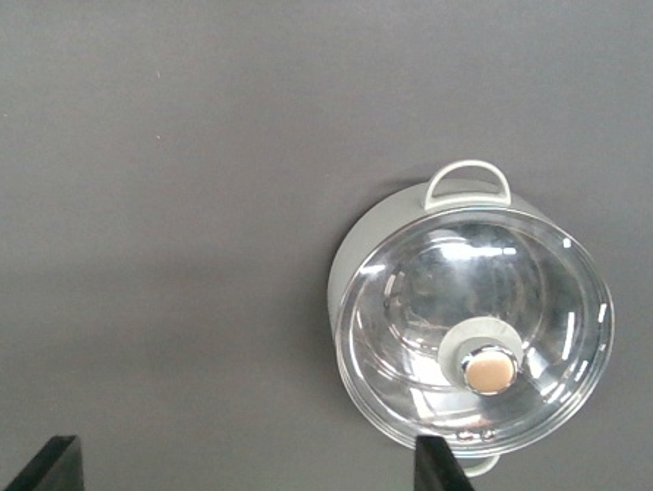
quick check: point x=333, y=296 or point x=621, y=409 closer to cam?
point x=333, y=296
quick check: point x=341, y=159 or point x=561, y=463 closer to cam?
point x=341, y=159
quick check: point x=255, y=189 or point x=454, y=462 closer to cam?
point x=454, y=462
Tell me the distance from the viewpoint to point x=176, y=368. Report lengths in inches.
25.8 inches
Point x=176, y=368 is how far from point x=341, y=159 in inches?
12.2 inches
